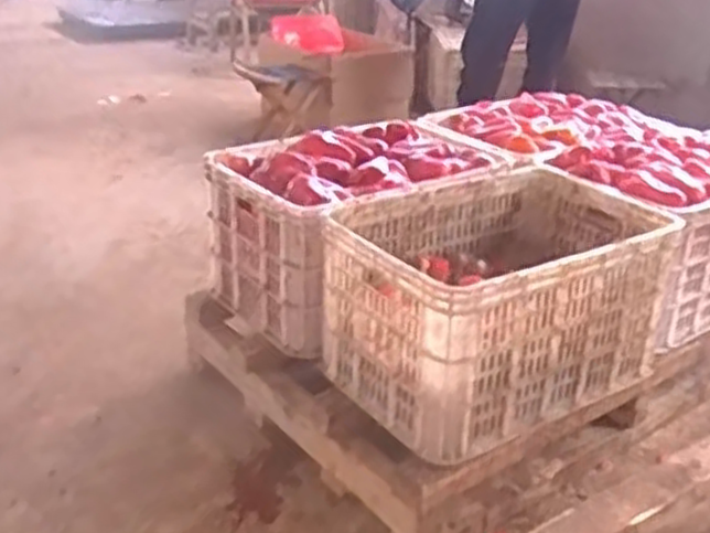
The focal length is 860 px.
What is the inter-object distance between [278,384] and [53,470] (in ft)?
1.317

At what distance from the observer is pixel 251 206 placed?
1.564 meters

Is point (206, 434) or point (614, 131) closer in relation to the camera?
point (206, 434)

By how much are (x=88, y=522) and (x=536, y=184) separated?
0.979 m

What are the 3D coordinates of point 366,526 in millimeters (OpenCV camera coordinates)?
(20, 425, 1437)

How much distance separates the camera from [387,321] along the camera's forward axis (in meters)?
1.306

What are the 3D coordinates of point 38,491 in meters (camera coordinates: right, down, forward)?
(-0.518, 0.368, 1.478)

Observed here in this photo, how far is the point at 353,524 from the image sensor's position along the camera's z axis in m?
1.437

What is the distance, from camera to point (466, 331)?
1.201 meters

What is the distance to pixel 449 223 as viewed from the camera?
158.7 cm

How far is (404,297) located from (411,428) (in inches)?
8.20

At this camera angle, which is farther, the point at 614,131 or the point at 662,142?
the point at 614,131

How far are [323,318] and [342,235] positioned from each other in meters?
0.186

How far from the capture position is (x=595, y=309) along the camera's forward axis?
135.2 cm

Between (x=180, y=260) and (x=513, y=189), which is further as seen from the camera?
(x=180, y=260)

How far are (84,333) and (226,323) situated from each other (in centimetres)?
43.1

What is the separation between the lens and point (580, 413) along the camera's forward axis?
1.448 metres

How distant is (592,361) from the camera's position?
4.620ft

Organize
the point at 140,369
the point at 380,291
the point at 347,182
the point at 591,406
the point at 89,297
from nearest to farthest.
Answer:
the point at 380,291
the point at 591,406
the point at 347,182
the point at 140,369
the point at 89,297

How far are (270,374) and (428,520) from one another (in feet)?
1.447

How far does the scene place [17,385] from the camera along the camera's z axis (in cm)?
179.3

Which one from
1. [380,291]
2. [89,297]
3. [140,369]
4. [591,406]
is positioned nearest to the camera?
[380,291]

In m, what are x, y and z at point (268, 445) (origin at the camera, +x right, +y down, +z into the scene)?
(-0.153, 0.319, 1.576)
